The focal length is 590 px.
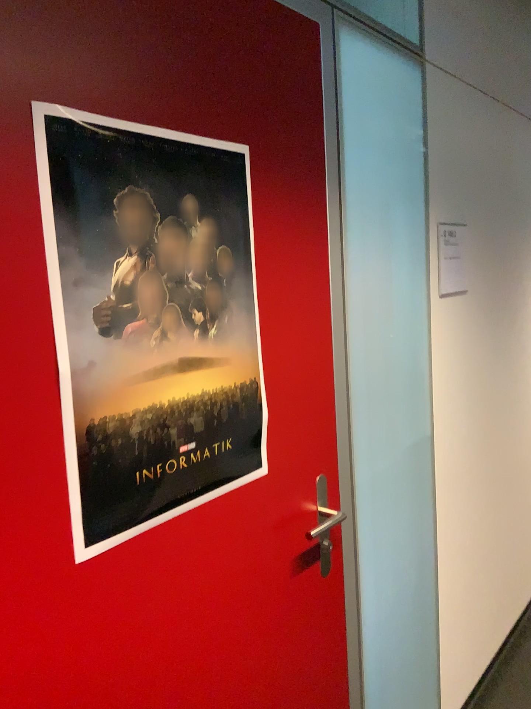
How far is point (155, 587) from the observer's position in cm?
95

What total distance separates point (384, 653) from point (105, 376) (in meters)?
1.23

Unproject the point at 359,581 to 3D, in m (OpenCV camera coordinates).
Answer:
(0.24, 0.58, 1.46)

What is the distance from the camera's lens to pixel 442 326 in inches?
71.0

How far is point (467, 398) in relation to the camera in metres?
2.13

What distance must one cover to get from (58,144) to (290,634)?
3.42 ft

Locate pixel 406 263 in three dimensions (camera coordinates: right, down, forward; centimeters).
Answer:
(40, -23, 164)

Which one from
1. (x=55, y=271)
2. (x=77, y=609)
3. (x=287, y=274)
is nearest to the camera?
(x=55, y=271)

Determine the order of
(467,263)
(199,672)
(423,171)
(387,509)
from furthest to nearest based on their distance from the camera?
(467,263)
(423,171)
(387,509)
(199,672)

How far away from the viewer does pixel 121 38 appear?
2.83 ft

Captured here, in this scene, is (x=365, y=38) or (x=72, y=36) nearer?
(x=72, y=36)

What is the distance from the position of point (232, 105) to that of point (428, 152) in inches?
33.7

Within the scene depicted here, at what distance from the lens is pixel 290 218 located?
1203 mm

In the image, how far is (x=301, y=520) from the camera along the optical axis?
1.28 meters

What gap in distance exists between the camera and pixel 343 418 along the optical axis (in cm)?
139

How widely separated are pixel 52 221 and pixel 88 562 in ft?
1.58

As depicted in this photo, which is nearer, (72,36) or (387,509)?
(72,36)

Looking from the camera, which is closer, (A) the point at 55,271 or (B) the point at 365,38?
(A) the point at 55,271

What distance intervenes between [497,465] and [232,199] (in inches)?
65.1

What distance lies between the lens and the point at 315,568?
1.31 m

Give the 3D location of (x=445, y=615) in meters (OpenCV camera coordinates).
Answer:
(0.59, 0.87, 1.92)

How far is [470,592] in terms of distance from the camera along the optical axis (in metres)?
2.12

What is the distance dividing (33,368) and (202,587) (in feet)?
1.67
